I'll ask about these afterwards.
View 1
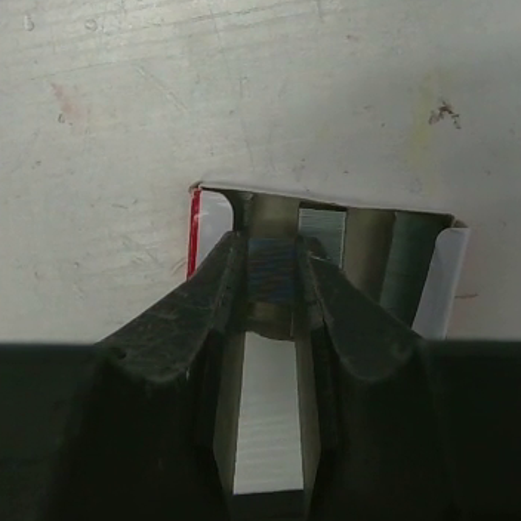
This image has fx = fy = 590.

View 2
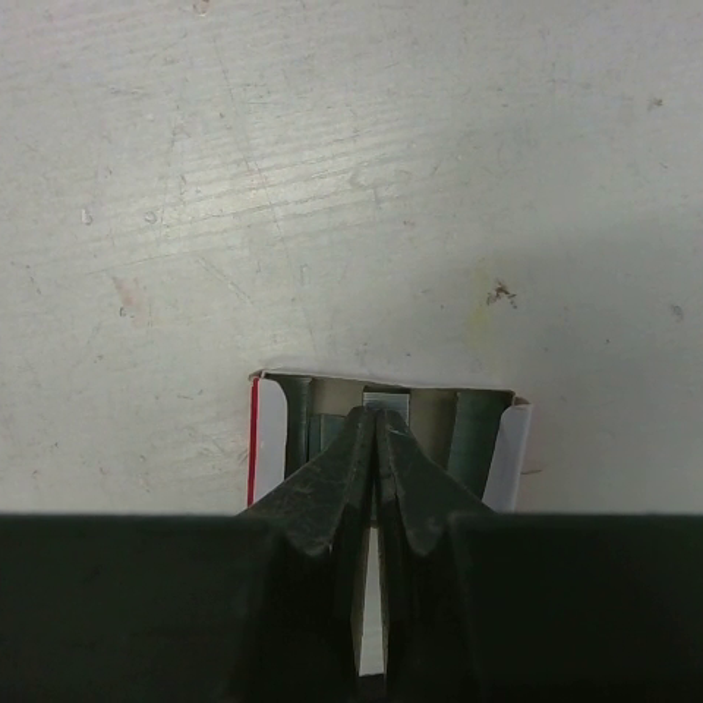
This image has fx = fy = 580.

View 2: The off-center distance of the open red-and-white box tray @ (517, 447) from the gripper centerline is 38 millimeters right.
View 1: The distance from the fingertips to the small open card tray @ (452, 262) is 48 millimeters.
